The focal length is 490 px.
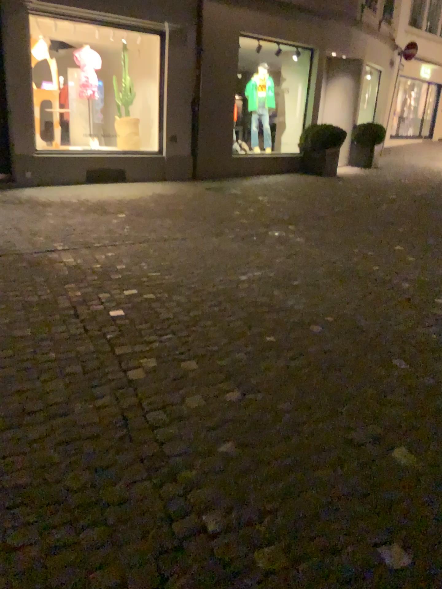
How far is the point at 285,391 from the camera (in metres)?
2.51

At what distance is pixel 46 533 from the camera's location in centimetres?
161

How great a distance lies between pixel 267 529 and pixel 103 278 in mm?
2670

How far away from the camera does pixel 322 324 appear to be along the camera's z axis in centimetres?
331

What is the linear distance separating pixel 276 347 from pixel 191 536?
146cm

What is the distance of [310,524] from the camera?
1.71 metres

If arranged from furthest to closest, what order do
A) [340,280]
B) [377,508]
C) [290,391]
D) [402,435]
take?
[340,280] > [290,391] > [402,435] > [377,508]

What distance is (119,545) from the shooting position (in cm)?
159

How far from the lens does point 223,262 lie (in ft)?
14.7

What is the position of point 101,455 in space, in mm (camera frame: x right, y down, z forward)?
(-480, 677, 1979)

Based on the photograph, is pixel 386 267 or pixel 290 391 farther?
pixel 386 267

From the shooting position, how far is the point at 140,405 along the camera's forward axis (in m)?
2.32

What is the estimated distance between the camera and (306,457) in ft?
6.70

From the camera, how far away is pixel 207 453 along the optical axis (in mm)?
2027

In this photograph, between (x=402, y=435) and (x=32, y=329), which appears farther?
(x=32, y=329)

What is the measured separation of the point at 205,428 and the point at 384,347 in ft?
4.64

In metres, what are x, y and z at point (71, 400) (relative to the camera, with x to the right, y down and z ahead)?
(-0.71, 0.53, 2.33)

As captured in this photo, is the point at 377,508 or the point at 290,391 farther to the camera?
the point at 290,391

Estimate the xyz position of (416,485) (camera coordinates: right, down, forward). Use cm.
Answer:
(78, 78, 193)

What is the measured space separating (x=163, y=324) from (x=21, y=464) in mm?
1399

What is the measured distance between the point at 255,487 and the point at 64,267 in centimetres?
291

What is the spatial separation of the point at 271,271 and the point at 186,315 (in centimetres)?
123

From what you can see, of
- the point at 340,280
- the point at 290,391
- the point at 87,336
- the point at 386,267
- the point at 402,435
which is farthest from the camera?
the point at 386,267
